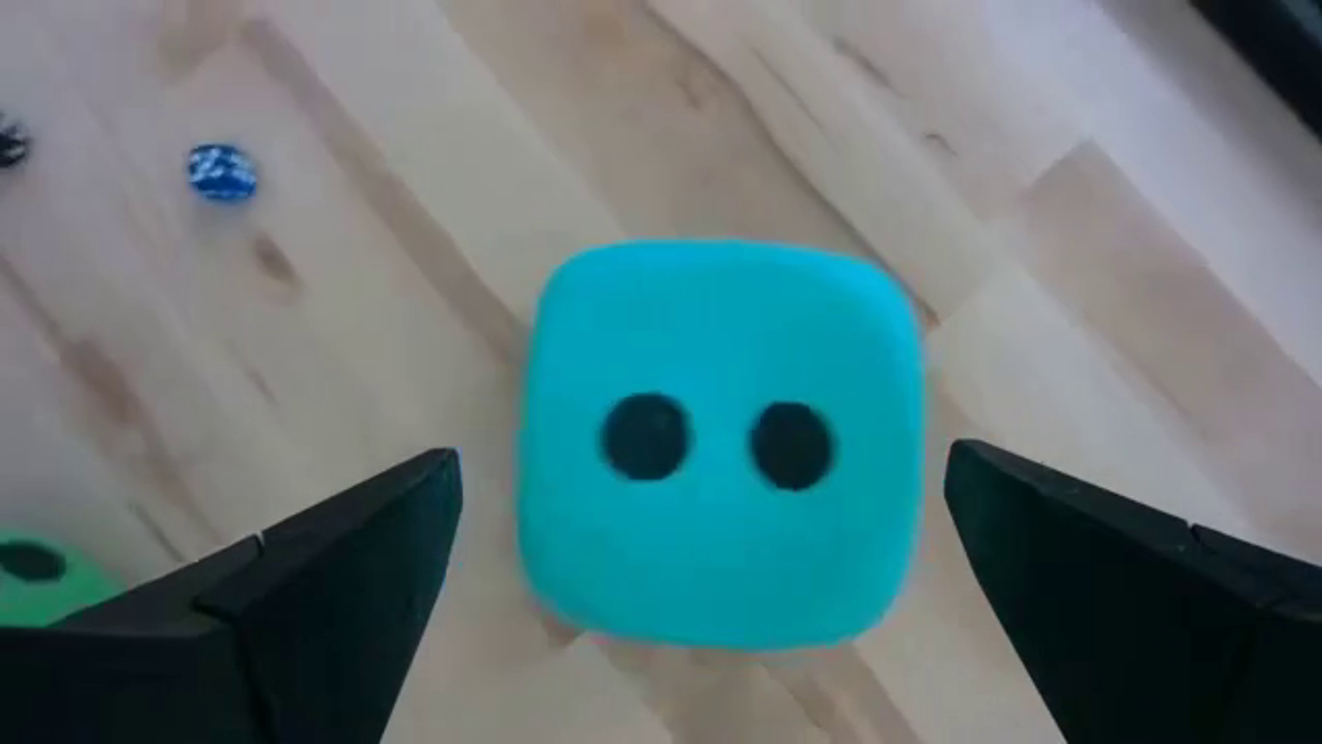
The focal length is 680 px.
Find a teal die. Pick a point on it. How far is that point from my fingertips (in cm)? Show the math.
Where the fingertips would meet: at (722, 483), depth ≈ 10.9 cm
Teal die: at (724, 435), depth ≈ 13.0 cm
Forward = object depth − fingertip depth = 13.0 − 10.9 = 2.1 cm
Right of the fingertips ≈ 0.2 cm
Down from the fingertips ≈ -0.6 cm
Distance = √(forward² + right² + down²) = √(2.1² + 0.2² + (-0.6)²) = 2.2 cm
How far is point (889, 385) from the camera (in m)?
0.13
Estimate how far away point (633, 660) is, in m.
0.20
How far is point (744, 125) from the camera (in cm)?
21.5
